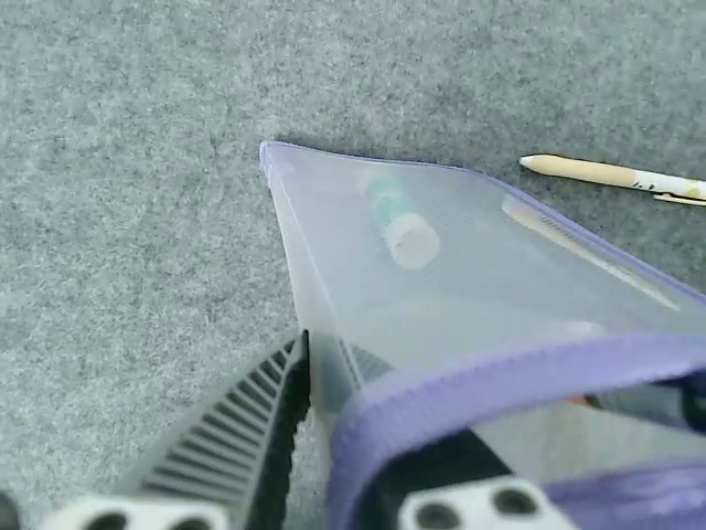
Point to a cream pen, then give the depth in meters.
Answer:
(613,175), 0.292 meters

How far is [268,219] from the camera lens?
0.28m

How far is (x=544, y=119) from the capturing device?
295mm

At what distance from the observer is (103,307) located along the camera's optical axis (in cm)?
26.4

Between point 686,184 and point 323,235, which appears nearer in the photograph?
point 323,235

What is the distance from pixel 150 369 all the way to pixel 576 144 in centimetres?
27.3

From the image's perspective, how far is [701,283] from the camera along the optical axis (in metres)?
0.30

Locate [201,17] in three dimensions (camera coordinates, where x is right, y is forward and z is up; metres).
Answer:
(-0.082, 0.275, 0.137)

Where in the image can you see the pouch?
(441, 286)

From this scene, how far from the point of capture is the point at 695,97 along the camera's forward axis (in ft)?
1.00

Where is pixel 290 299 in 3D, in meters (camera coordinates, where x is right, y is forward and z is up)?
(-0.033, 0.275, -0.019)

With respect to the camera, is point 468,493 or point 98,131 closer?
point 468,493

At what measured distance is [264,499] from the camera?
86 mm

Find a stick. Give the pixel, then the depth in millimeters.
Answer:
(400,226), 219 millimeters

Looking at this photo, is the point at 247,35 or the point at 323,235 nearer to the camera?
the point at 323,235

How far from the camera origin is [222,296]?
0.27m

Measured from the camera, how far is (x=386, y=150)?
0.28 meters

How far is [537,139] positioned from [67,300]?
0.28 meters

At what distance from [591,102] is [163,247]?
0.857ft
